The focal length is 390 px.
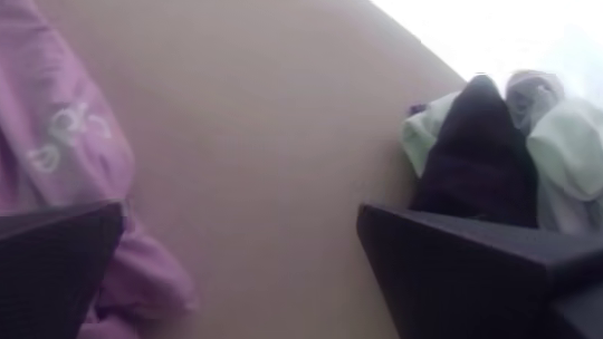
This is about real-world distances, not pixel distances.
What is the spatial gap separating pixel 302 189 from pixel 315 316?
0.100 metres

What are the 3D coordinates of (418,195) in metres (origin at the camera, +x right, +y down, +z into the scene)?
(0.095, 0.023, 0.304)

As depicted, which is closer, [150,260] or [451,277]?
[451,277]

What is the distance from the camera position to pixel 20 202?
0.153m

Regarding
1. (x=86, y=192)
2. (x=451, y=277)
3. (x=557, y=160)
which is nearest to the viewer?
(x=451, y=277)

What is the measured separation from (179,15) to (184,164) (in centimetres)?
14.5

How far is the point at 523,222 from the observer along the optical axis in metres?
0.256

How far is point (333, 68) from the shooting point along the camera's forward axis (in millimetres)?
373

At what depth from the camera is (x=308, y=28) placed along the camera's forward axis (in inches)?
14.93

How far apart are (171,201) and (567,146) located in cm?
29.3

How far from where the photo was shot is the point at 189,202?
258 mm

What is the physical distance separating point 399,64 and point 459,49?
16.4cm

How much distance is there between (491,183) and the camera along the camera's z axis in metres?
0.272

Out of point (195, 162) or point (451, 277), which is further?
point (195, 162)

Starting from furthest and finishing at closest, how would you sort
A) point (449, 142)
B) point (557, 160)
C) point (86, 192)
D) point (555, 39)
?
point (555, 39) → point (449, 142) → point (557, 160) → point (86, 192)

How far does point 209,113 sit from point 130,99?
0.206 feet

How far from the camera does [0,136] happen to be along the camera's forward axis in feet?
0.518

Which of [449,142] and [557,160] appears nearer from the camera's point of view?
[557,160]

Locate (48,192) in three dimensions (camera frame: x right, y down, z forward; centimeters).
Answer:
(-11.4, 1.4, 14.8)

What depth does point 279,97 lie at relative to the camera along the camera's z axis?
327mm

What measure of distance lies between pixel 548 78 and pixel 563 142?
7.7cm

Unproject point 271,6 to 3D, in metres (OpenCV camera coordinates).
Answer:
(-0.028, -0.167, 0.368)

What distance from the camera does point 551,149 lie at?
0.246m
